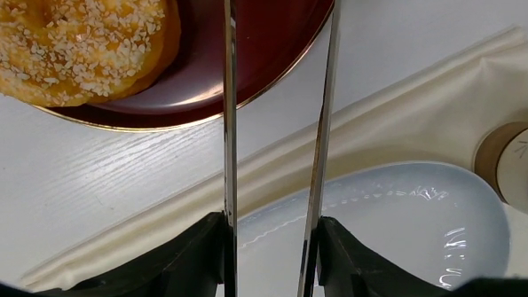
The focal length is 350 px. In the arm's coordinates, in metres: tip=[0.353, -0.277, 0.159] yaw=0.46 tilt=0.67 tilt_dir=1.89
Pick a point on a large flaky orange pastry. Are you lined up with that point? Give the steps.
Large flaky orange pastry: at (90, 35)
Going straight down, the gripper lands at: (259, 167)
Gap right in the picture ≈ -0.088 m
Gap up in the picture ≈ 0.085 m
Picture right, in the arm's axes = (cos(yaw), sin(yaw)) = (cos(0.46), sin(0.46)) = (0.896, 0.444)
Picture up, in the arm's axes = (-sin(yaw), cos(yaw)) = (-0.444, 0.896)
Move = gap right × picture right + gap up × picture up = -0.088 × (0.896, 0.444) + 0.085 × (-0.444, 0.896) = (-0.117, 0.037) m
Goal = tip + move = (0.353, -0.277) + (-0.117, 0.037) = (0.236, -0.240) m
Length of the move = √((-0.117)² + 0.037²) = 0.123 m
Lined up (within 0.02 m)? 0.123 ≥ 0.02, so no
